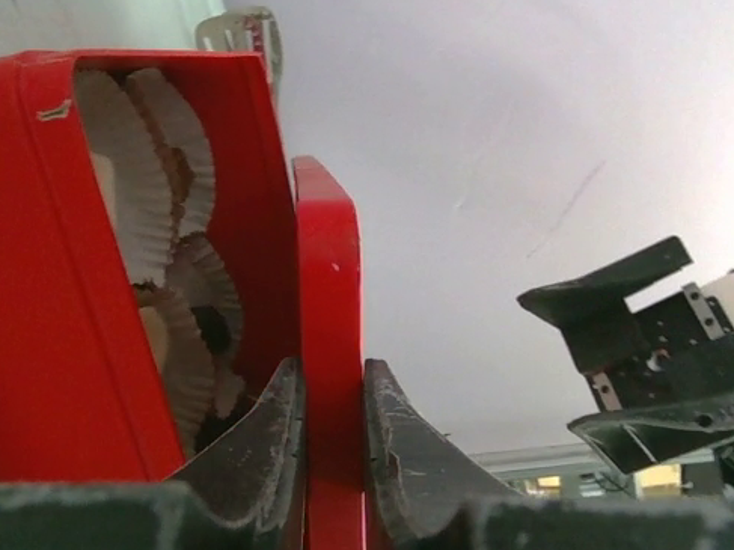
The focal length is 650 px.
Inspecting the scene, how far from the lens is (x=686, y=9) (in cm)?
56.1

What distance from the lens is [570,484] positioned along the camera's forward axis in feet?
3.538

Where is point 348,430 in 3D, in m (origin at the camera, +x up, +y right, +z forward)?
(-0.030, -0.004, 0.122)

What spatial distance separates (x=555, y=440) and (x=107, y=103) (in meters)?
0.826

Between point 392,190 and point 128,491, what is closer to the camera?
point 128,491

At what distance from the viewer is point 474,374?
83.5 cm

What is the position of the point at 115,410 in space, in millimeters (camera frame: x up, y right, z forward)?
(-34, -63, 158)

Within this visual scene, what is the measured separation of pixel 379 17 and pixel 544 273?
0.338m

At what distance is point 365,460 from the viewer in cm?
11.2

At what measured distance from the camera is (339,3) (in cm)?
55.4

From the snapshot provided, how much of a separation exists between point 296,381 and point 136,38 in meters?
0.273

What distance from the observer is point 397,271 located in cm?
73.2

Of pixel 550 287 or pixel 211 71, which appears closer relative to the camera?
pixel 211 71

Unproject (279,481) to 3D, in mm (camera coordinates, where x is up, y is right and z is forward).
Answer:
(-25, -11, 79)

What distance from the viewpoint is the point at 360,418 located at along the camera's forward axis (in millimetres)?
122

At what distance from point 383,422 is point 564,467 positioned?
0.895m

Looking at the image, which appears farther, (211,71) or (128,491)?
(211,71)

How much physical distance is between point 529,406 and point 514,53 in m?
0.483

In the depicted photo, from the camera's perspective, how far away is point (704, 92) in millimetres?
605

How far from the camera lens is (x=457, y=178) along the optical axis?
660mm

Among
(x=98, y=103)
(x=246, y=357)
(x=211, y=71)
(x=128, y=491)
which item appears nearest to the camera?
(x=128, y=491)

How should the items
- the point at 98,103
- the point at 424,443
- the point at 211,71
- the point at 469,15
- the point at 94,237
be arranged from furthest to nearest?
the point at 469,15, the point at 211,71, the point at 98,103, the point at 94,237, the point at 424,443

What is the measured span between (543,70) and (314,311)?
538 mm
